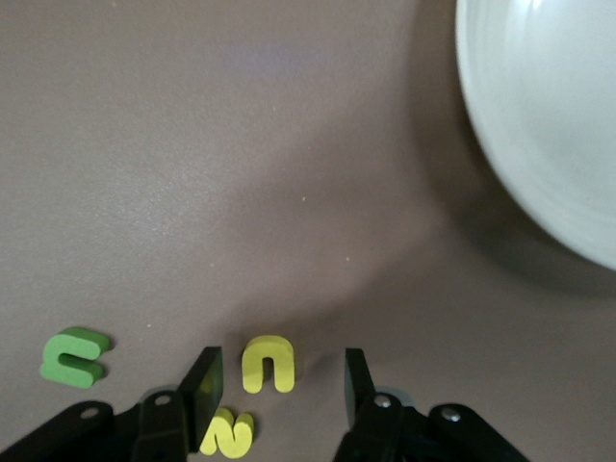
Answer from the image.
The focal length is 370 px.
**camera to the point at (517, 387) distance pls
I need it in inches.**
6.9 in.

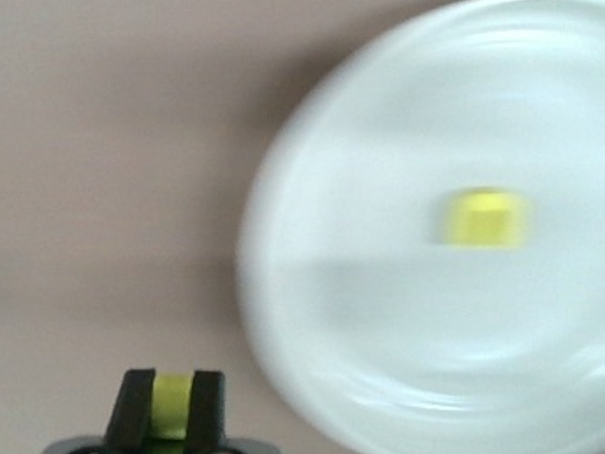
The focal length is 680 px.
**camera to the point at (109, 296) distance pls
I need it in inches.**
10.8 in.

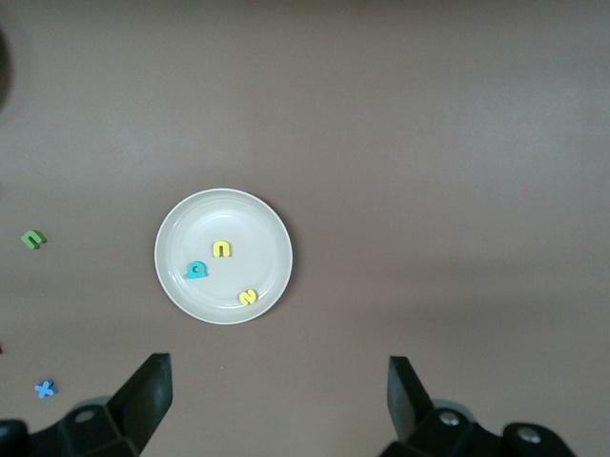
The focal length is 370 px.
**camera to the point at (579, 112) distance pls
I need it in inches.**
20.8 in.

